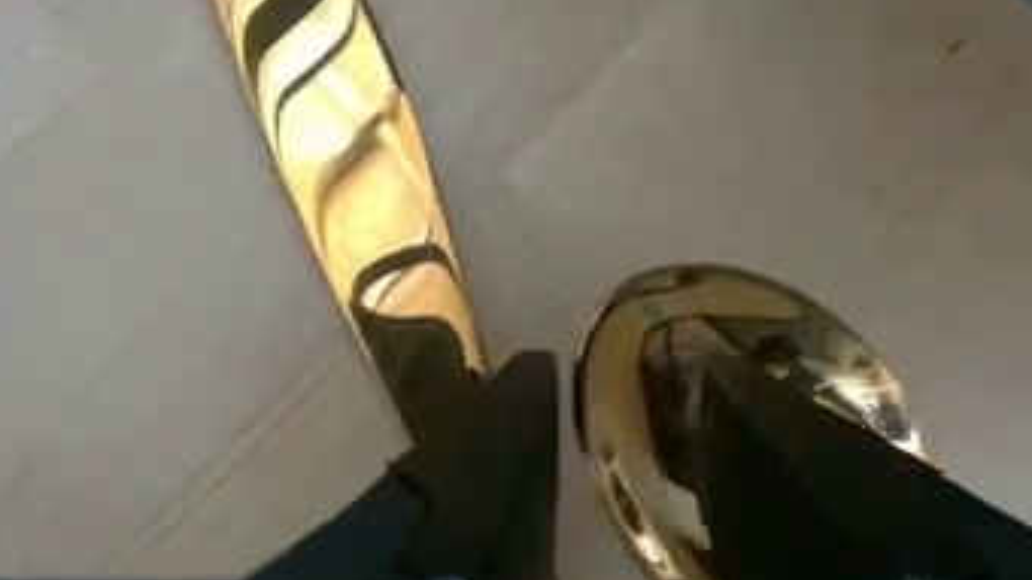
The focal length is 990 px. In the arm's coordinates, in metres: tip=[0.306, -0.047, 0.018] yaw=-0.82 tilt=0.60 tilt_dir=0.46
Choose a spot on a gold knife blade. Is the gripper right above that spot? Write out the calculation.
Gold knife blade: pixel (286, 40)
Where the gripper would land: (562, 409)
Gap right in the picture ≈ -0.036 m
Gap up in the picture ≈ 0.046 m
Picture right, in the arm's axes = (cos(yaw), sin(yaw)) = (cos(-0.82), sin(-0.82)) = (0.682, -0.731)
Picture up, in the arm's axes = (-sin(yaw), cos(yaw)) = (0.731, 0.682)
Move = gap right × picture right + gap up × picture up = -0.036 × (0.682, -0.731) + 0.046 × (0.731, 0.682) = (0.009, 0.058) m
Goal = tip + move = (0.306, -0.047) + (0.009, 0.058) = (0.315, 0.011) m
Length of the move = √(0.009² + 0.058²) = 0.059 m
Lined up (within 0.02 m)? 0.059 ≥ 0.02, so no
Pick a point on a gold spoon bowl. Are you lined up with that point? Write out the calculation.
Gold spoon bowl: pixel (675, 350)
Where the gripper would land: (562, 409)
Gap right in the picture ≈ 0.014 m
Gap up in the picture ≈ 0.008 m
Picture right, in the arm's axes = (cos(yaw), sin(yaw)) = (cos(-0.82), sin(-0.82)) = (0.682, -0.731)
Picture up, in the arm's axes = (-sin(yaw), cos(yaw)) = (0.731, 0.682)
Move = gap right × picture right + gap up × picture up = 0.014 × (0.682, -0.731) + 0.008 × (0.731, 0.682) = (0.015, -0.005) m
Goal = tip + move = (0.306, -0.047) + (0.015, -0.005) = (0.321, -0.052) m
Length of the move = √(0.015² + (-0.005)²) = 0.016 m
Lined up (within 0.02 m)? 0.016 < 0.02, so yes
